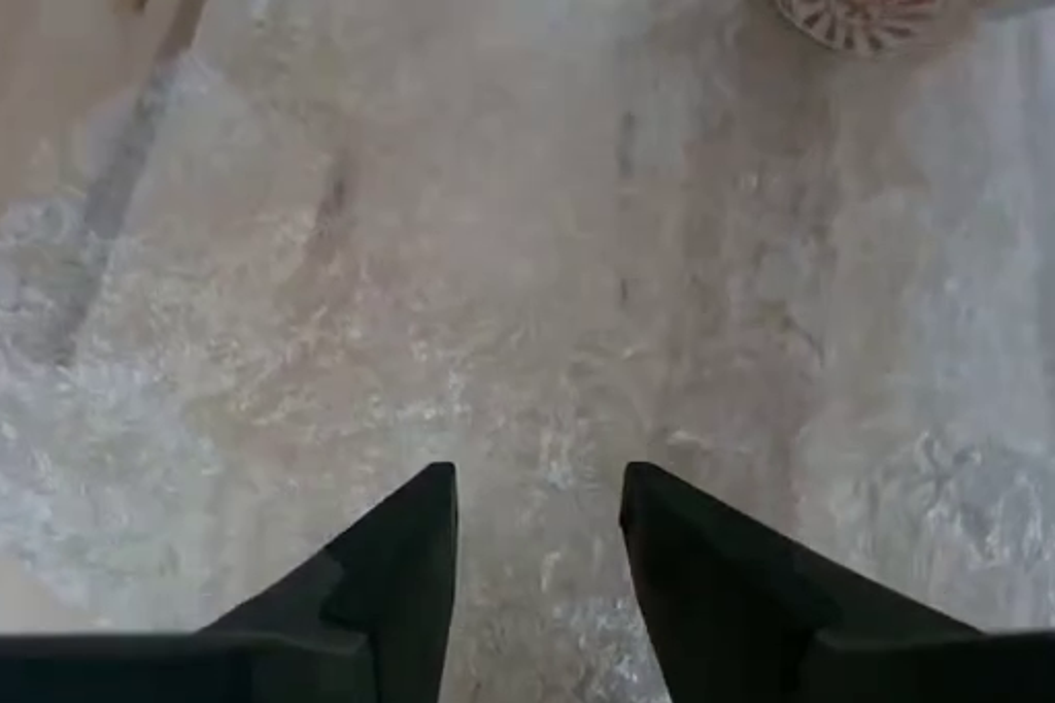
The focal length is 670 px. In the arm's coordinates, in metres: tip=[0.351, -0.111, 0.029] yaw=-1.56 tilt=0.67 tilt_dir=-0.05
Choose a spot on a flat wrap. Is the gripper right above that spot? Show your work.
Flat wrap: pixel (439, 269)
Going straight down, the gripper lands at: (533, 514)
Error right in the picture ≈ -0.019 m
Error up in the picture ≈ 0.052 m
Picture right, in the arm's axes = (cos(yaw), sin(yaw)) = (cos(-1.56), sin(-1.56)) = (0.011, -1.000)
Picture up, in the arm's axes = (-sin(yaw), cos(yaw)) = (1.000, 0.011)
Move = error right · picture right + error up · picture up = -0.019 · (0.011, -1.000) + 0.052 · (1.000, 0.011) = (0.052, 0.020) m
Target = tip + move = (0.351, -0.111) + (0.052, 0.020) = (0.403, -0.091) m
Length of the move = √(0.052² + 0.020²) = 0.056 m
Lined up (within 0.02 m)? 0.056 ≥ 0.02, so no
